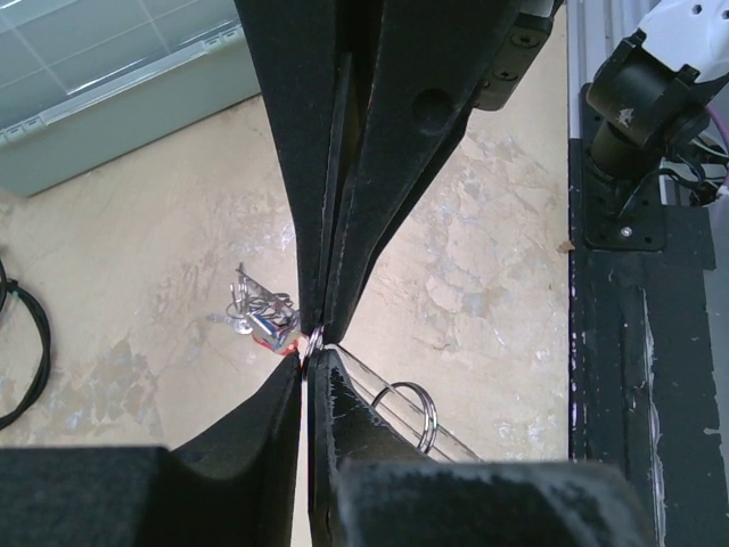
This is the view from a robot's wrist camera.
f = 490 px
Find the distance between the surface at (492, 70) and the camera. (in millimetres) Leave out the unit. 126
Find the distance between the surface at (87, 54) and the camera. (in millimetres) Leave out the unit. 462
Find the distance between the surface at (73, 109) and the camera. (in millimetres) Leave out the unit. 482
